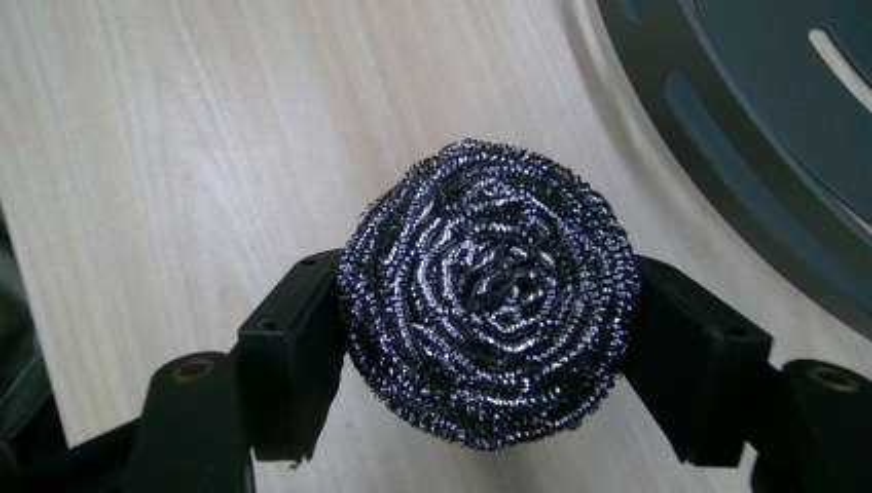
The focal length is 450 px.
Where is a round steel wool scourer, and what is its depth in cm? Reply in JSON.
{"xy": [488, 276], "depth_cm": 7.8}
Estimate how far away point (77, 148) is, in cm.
16.5
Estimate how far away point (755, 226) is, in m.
0.15
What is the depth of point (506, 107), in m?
0.17
